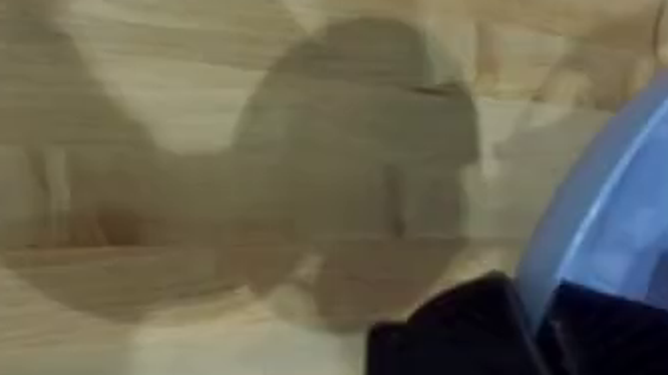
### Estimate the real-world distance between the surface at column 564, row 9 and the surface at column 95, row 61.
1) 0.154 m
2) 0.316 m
2

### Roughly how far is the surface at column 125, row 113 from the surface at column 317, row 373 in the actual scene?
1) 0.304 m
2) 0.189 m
2

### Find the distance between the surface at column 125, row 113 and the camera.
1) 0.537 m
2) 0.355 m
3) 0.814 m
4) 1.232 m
2

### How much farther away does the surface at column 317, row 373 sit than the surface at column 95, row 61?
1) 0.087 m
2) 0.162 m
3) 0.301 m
1

